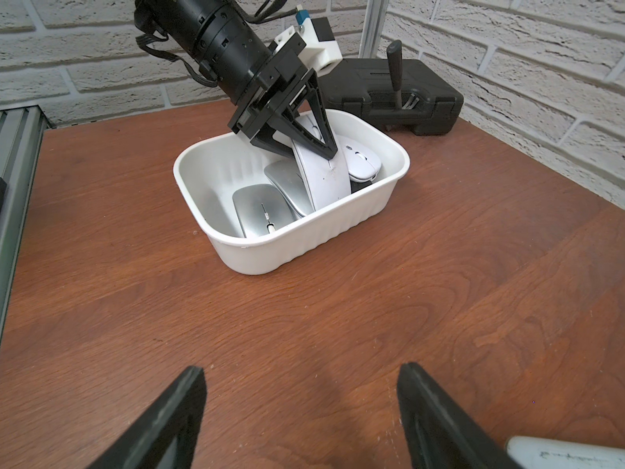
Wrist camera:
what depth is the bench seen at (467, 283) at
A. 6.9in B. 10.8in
B.
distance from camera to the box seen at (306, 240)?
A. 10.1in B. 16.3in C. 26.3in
A.
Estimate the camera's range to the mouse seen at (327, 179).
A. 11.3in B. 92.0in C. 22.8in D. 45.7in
A.
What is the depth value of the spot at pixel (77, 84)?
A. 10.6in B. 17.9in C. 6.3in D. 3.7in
B.
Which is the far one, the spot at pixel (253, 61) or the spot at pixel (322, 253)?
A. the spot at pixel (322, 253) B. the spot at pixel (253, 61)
A.
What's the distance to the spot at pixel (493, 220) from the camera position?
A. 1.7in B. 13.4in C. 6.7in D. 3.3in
B.
